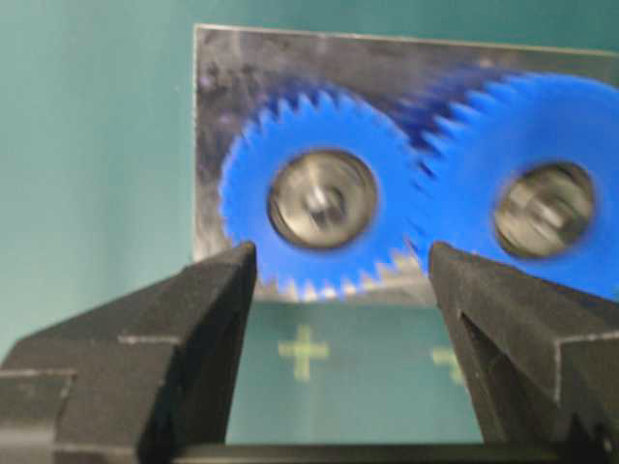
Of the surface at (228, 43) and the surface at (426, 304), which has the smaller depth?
surface at (228, 43)
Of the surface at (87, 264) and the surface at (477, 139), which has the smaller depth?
surface at (477, 139)
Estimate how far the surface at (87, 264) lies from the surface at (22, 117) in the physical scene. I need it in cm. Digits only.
6.4
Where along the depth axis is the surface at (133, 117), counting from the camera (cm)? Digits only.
24.5
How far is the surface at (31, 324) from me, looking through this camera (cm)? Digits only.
27.2
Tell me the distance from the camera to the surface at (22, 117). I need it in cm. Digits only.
24.3
